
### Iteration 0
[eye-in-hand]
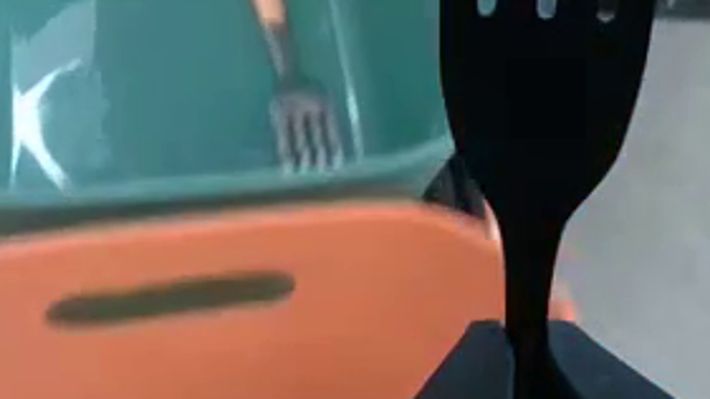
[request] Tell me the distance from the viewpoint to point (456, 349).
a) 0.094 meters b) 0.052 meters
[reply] a)

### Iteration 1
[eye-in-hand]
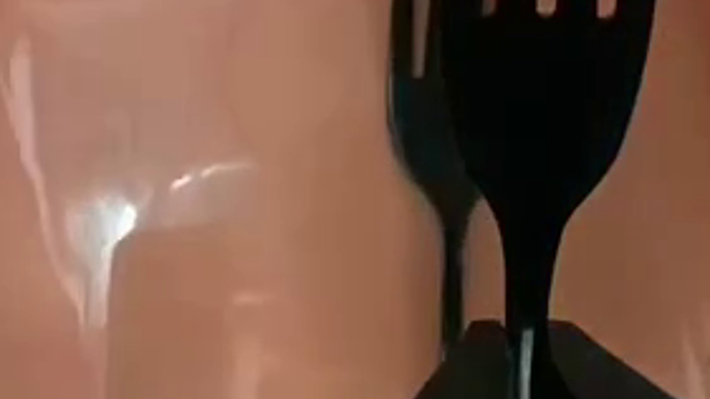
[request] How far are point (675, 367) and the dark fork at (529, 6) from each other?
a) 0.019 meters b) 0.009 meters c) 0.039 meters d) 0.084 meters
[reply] d)
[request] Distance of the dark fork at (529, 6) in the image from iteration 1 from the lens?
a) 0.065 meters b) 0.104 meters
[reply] b)
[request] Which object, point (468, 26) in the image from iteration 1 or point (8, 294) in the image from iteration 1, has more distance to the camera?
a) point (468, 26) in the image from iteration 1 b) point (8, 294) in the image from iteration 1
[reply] b)

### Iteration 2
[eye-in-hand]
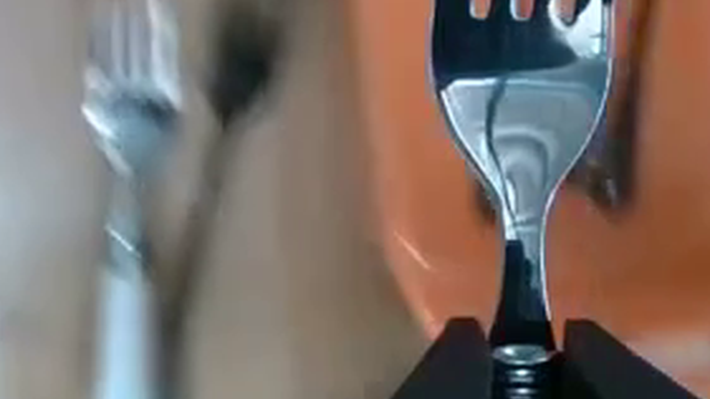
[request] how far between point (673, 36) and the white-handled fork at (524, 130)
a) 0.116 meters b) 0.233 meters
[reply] b)
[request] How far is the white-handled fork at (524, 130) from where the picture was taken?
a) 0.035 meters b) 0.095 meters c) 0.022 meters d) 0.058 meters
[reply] b)

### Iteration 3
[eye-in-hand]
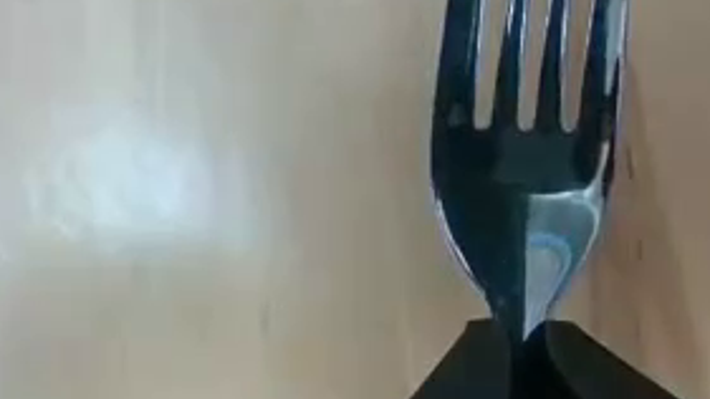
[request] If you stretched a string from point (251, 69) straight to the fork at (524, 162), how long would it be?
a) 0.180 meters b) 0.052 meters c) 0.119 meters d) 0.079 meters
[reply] b)
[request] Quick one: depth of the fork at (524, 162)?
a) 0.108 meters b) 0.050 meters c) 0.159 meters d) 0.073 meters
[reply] a)
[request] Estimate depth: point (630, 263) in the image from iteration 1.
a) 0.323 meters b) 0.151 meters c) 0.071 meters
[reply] b)
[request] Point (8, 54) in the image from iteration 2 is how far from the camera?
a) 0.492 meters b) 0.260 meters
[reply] b)
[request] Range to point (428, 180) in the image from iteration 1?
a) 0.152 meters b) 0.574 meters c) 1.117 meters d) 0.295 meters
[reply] a)
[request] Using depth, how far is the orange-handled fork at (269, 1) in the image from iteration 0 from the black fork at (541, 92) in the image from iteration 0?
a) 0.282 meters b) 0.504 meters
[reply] a)
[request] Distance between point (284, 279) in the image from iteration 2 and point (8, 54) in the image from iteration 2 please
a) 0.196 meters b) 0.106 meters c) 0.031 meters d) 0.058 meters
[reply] b)
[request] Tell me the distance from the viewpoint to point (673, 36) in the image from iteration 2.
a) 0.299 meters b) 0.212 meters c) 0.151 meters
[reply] a)
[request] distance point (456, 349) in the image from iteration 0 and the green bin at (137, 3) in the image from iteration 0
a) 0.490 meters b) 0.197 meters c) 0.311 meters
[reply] c)
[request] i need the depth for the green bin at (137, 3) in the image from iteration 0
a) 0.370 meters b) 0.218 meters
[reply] a)
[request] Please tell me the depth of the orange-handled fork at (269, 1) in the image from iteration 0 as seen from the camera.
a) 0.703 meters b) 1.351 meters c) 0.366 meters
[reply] c)
